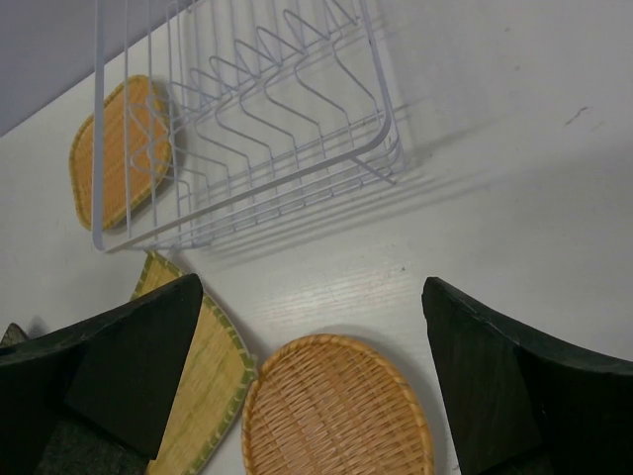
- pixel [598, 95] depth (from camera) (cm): 29.1
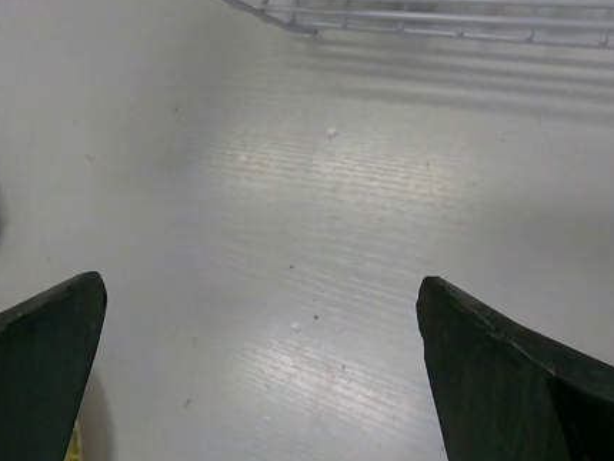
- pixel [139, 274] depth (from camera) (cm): 35.1
